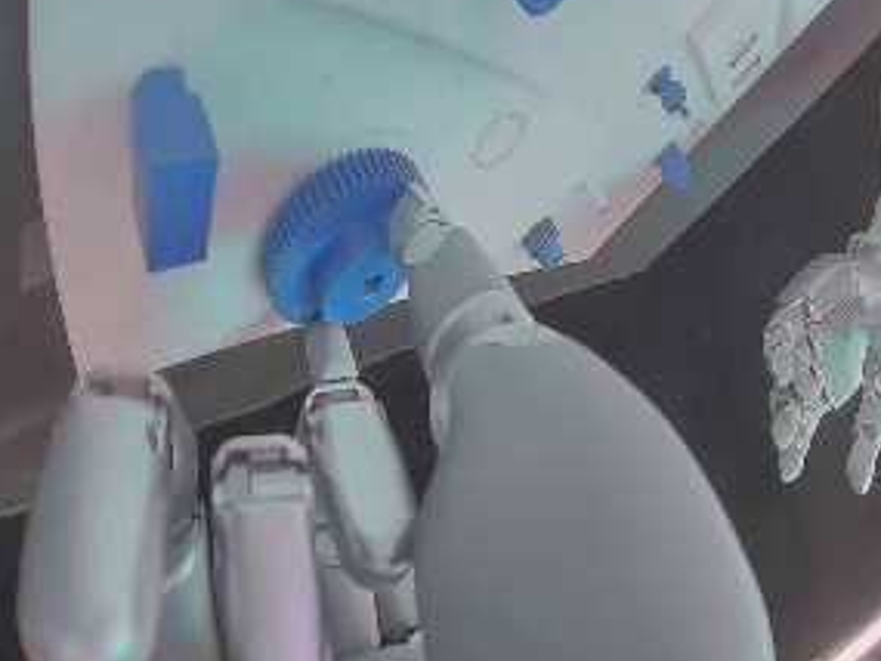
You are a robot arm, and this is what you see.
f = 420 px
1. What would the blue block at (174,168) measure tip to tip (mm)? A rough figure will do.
31
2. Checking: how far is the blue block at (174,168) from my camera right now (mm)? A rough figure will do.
55
